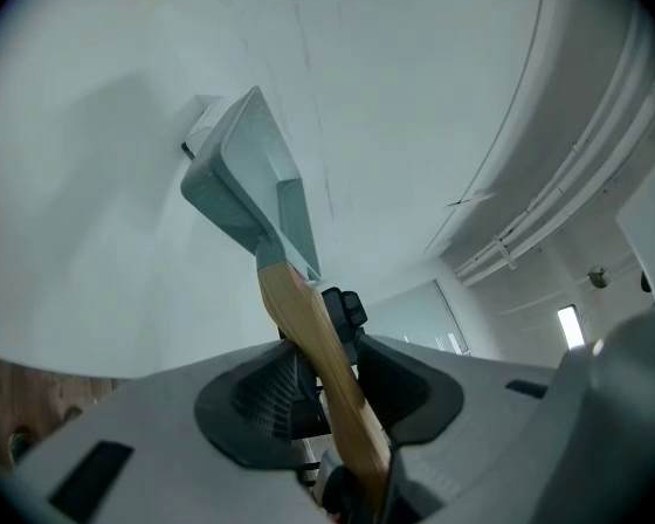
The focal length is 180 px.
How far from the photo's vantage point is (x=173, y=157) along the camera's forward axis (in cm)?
21.8

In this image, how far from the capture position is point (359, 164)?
27.02 inches

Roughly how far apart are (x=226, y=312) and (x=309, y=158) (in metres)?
0.583

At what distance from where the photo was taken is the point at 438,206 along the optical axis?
119.7cm

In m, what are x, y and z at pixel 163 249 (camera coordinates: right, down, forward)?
(-0.223, -0.014, 0.187)

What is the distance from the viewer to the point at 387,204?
0.996 m

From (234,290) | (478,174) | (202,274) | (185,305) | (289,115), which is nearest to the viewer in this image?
(185,305)

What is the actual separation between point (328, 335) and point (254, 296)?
0.403 metres

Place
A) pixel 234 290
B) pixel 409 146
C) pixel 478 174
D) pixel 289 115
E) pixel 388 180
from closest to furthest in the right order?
pixel 234 290
pixel 289 115
pixel 409 146
pixel 388 180
pixel 478 174

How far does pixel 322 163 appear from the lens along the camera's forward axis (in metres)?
0.633

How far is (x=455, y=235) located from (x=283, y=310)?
2.535 metres

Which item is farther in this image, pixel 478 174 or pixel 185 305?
pixel 478 174

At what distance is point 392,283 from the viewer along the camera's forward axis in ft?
8.071

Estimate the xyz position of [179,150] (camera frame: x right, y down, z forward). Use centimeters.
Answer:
(-27.5, -20.5, 23.3)

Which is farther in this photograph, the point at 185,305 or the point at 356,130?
the point at 356,130

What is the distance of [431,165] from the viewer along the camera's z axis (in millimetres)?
798

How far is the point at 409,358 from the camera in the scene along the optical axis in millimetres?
64

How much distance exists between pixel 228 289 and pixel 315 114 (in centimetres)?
56.5

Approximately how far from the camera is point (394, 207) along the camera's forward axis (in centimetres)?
105.1

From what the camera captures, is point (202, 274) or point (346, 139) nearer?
point (202, 274)

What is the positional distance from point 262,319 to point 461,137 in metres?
1.188

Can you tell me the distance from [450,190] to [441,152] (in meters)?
0.436

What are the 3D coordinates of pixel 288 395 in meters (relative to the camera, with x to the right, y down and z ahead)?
(-0.020, 0.069, 0.078)
